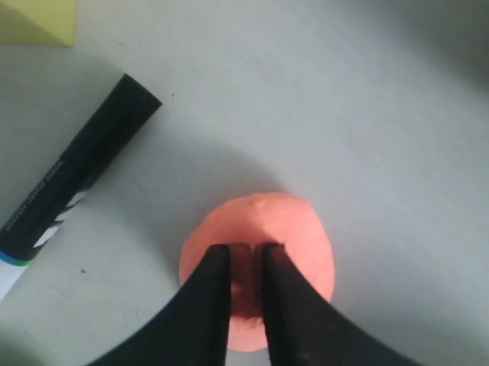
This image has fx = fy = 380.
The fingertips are 2 centimetres off the work surface.
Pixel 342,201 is 0 centimetres above the work surface.
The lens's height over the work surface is 14 centimetres.
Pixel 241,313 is 2 centimetres above the work surface.
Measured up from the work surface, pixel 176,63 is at 0 centimetres.
